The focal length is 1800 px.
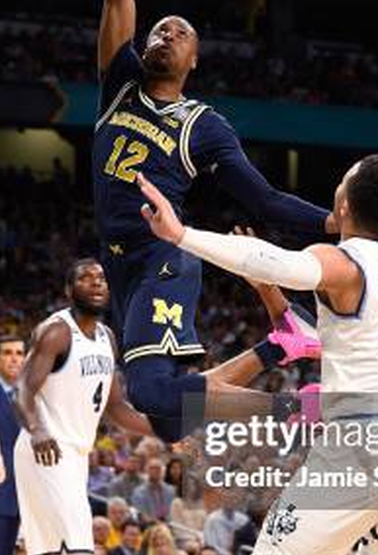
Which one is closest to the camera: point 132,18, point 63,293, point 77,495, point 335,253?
point 335,253

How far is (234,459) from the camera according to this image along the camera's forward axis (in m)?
13.5

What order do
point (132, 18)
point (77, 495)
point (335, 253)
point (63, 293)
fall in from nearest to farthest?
point (335, 253) → point (132, 18) → point (77, 495) → point (63, 293)

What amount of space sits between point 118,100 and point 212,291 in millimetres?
19191

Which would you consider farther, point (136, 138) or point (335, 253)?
point (136, 138)

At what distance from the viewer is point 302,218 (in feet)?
22.8

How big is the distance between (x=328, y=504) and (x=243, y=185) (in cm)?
160

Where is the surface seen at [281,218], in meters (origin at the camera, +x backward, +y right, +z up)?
(-6.98, 0.36, 0.23)

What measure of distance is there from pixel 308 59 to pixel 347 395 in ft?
79.3

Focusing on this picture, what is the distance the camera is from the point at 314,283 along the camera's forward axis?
19.5 ft

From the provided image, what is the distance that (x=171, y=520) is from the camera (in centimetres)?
1523

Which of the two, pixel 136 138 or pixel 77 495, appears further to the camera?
pixel 77 495

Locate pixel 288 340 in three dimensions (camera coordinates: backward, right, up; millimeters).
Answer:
(-7501, 417, -262)

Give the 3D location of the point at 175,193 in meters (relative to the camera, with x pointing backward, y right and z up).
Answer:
(-7.20, -0.05, 0.34)

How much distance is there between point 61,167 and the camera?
29563 mm

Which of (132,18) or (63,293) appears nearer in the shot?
(132,18)

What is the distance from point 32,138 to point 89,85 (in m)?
4.81

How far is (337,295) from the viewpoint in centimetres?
610

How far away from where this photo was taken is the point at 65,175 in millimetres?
29154

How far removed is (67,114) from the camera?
87.5 feet

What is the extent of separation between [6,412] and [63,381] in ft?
7.45

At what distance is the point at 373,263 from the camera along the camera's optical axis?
20.1ft

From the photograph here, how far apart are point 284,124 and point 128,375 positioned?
69.9 feet
